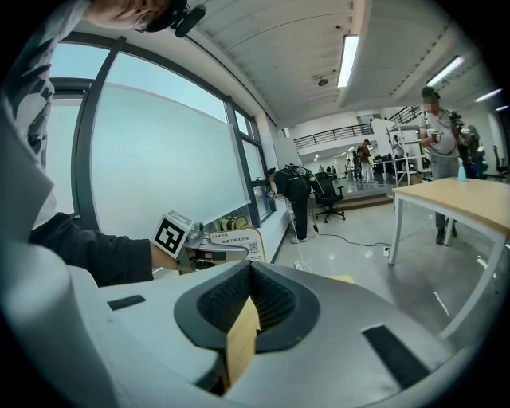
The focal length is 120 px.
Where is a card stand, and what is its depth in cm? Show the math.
Location: (232, 242)
Opposite edges: (209, 238), (262, 245)
Apparent size = sqrt((262 - 209)**2 + (245 - 238)**2) = 53 px
Real size ~ 12.2 cm
Distance = focal length * real size / apparent size = 120 * 12.2 / 53 = 27.6 cm
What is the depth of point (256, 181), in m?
2.058
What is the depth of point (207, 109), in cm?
128.5
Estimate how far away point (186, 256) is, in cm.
20.5
